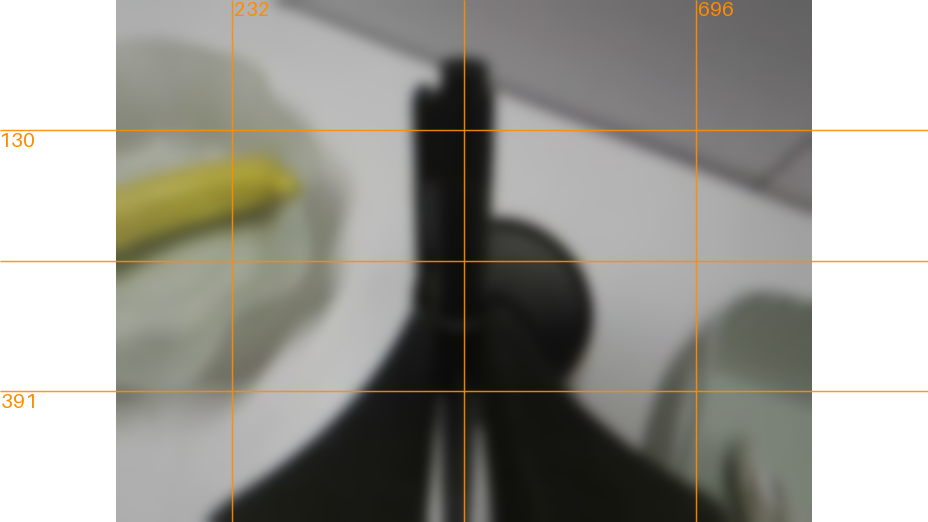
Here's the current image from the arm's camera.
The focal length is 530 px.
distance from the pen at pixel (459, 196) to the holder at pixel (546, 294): 6 inches.
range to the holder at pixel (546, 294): 9 inches.
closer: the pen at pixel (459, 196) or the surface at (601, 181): The pen at pixel (459, 196).
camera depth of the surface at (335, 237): 13 inches.
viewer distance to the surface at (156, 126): 13 inches.
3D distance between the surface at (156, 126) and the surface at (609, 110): 12 inches.
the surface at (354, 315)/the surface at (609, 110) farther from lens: The surface at (609, 110).
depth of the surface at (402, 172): 14 inches.
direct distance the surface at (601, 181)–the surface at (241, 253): 9 inches.
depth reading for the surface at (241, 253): 13 inches.
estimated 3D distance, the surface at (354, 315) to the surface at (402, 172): 4 inches.
